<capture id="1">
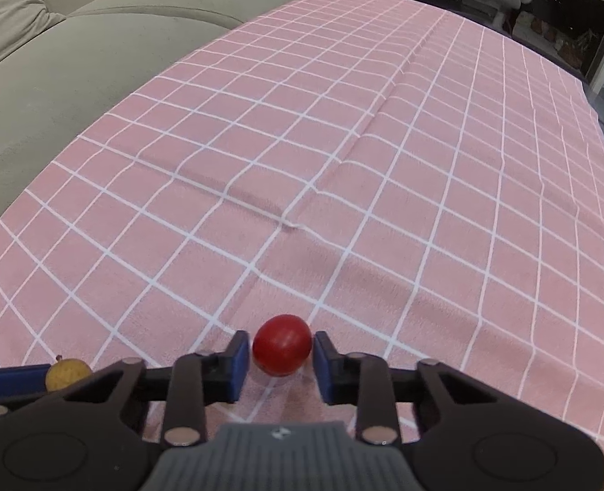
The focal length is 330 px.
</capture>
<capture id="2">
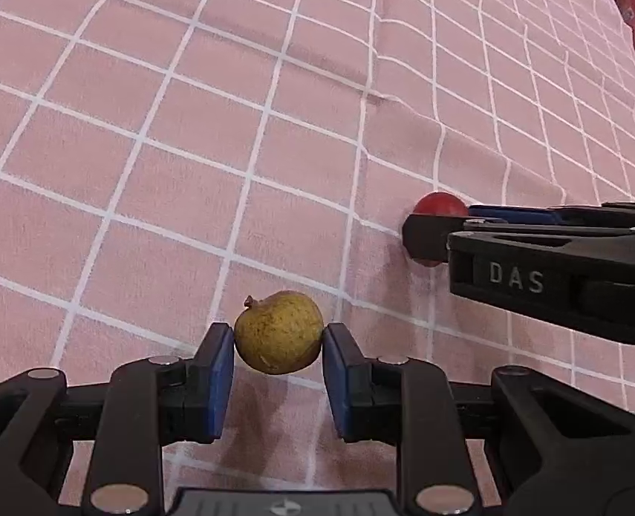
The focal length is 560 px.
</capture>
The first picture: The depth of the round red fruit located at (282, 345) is 15.1 cm.
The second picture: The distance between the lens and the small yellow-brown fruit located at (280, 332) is 14.9 cm.
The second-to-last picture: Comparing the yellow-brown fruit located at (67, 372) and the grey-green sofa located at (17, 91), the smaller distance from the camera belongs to the yellow-brown fruit.
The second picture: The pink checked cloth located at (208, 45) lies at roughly 24.6 cm from the camera.
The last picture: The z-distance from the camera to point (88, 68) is 21.2 cm.
